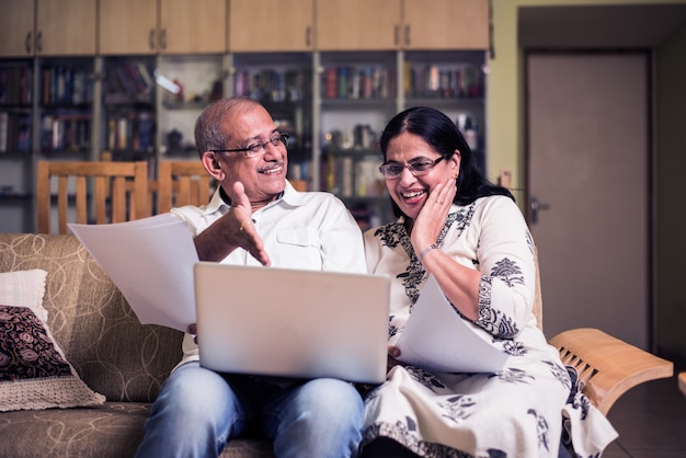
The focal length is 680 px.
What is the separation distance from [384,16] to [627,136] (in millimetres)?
2065

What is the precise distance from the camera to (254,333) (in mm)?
1125

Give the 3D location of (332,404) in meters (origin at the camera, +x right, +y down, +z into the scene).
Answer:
(-0.02, 0.30, 1.15)

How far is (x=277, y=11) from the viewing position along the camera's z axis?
409 centimetres

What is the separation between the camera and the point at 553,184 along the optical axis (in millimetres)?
4879

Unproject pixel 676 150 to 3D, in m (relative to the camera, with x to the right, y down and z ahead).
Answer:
(2.20, -0.52, 4.50)

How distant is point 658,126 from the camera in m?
4.84

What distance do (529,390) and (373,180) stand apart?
9.91 feet

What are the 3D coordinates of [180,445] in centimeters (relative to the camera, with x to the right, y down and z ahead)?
(-27, 36, 112)

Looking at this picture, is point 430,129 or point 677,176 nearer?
point 430,129

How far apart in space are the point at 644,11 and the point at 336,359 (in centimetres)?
396

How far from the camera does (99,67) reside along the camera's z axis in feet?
13.8

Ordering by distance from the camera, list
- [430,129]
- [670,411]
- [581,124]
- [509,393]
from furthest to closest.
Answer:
[581,124] > [670,411] > [430,129] > [509,393]

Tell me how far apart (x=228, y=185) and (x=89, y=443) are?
65 centimetres

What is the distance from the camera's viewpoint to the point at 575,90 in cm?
486

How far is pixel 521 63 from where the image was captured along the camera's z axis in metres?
4.91

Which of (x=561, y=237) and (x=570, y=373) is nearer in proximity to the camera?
(x=570, y=373)

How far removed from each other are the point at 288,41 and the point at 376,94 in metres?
0.62

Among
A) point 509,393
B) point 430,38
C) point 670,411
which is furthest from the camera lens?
point 430,38

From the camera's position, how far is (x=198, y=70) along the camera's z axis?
13.9 ft

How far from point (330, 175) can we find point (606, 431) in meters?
3.04

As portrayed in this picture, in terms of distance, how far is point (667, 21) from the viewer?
14.5 ft

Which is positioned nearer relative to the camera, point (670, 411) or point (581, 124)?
point (670, 411)
